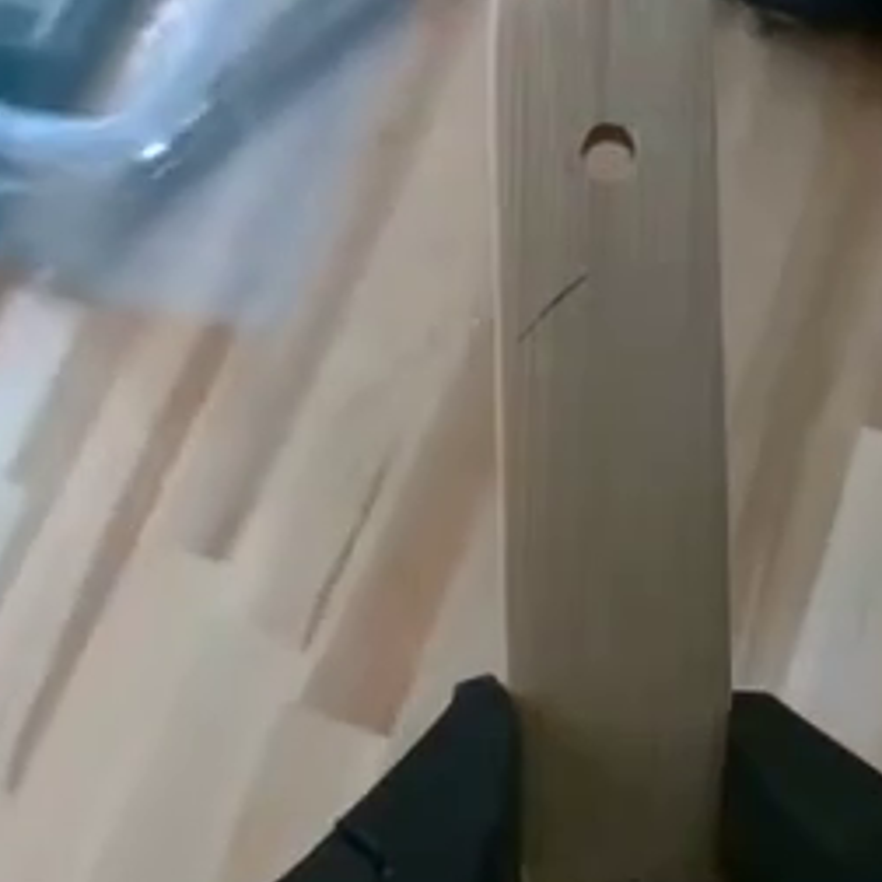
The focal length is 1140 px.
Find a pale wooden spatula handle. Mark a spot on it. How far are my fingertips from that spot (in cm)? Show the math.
Where the fingertips would meet: pixel (620, 764), depth ~ 11.0 cm
Pale wooden spatula handle: pixel (603, 117), depth ~ 9.6 cm
Forward = object depth - fingertip depth = 9.6 - 11.0 = -1.4 cm
Right of the fingertips ~ -0.3 cm
Down from the fingertips ~ -5.7 cm
Distance = sqrt(forward**2 + right**2 + down**2) = sqrt((-1.4)**2 + (-0.3)**2 + (-5.7)**2) = 5.9 cm
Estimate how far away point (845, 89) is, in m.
0.498
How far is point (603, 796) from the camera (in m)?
0.102
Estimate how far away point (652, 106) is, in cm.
9.7
